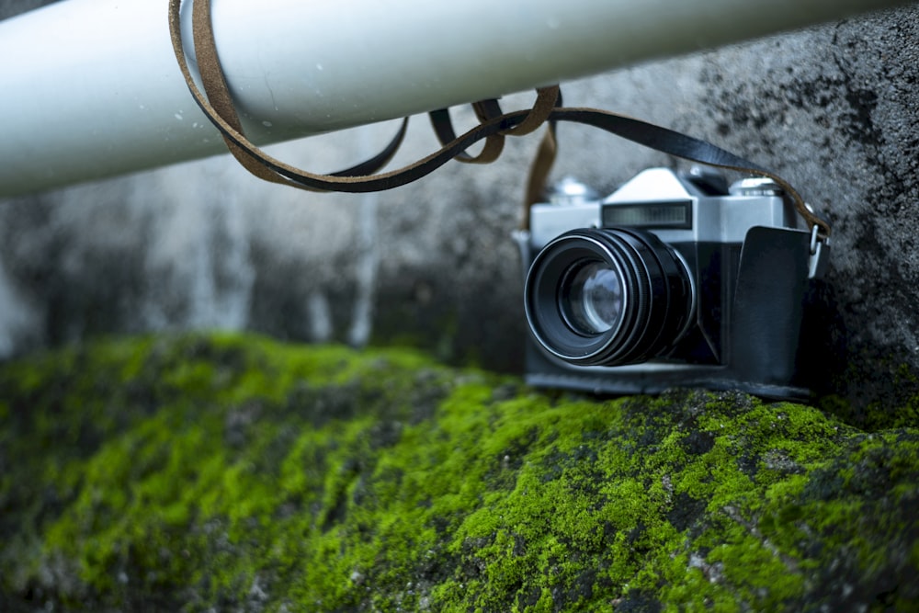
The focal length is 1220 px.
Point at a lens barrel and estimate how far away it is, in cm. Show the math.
Position in the image: (607, 296)
Opposite edges: (525, 298), (694, 294)
Apparent size = √((694 − 525)² + (298 − 294)²) = 169 px
Physical size ≈ 7.7 cm
Distance from the camera = focal length × physical size ÷ apparent size = 1220 × 7.7 ÷ 169 = 55.6 cm
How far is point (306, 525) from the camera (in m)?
0.64
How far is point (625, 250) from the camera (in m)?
0.54
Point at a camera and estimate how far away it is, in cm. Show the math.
Position in the image: (670, 287)
Opposite edges: (527, 287), (811, 287)
Apparent size = 811 − 527 = 284 px
Physical size ≈ 13.1 cm
Distance from the camera = focal length × physical size ÷ apparent size = 1220 × 13.1 ÷ 284 = 56.3 cm
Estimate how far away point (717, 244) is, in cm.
57.0
